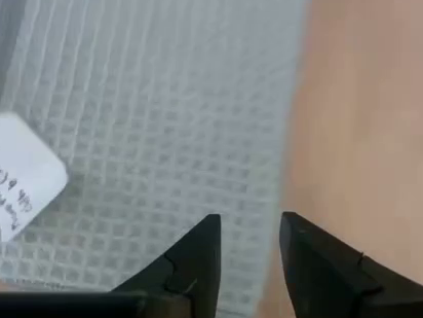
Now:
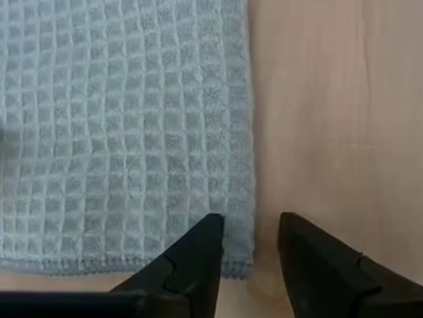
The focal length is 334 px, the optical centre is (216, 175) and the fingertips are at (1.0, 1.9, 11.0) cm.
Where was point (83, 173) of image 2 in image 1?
[146, 223]
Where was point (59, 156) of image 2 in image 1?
[123, 205]
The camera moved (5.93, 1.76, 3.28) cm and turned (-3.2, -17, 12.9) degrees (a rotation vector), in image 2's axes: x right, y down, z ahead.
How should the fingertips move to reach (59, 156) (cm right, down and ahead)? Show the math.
Same point in image 1: (123, 205)
Lens distortion: small
Without the rotation = (123, 205) rotated by (3.2, 17, -12.9) degrees = (230, 194)
Disparity in x = 230 - 59 = 171 px
Pixels from centre = 230 - 216 = 14 px
Depth = (focal length * move right - pixels from centre * move ahead) / disparity = (334 * 5.93 - 14 * 3.28) / 171 = (1980.62 - 45.92) / 171 = 1934.7 / 171 = 11.3 cm
Right of the camera = (x - centre x) * depth / focal length = (59 - 216) * 11.3 / 334 = -5.3 cm
Down from the camera = (y - centre y) * depth / focal length = (156 - 175) * 11.3 / 334 = -0.6 cm
Offset = (right, down, depth) - fingertips = (-5.3, -0.6, 11.3) - (1.0, 1.9, 11.0) = (-6.3, -2.5, 0.3) cm
Is that point where the fingertips would close? no
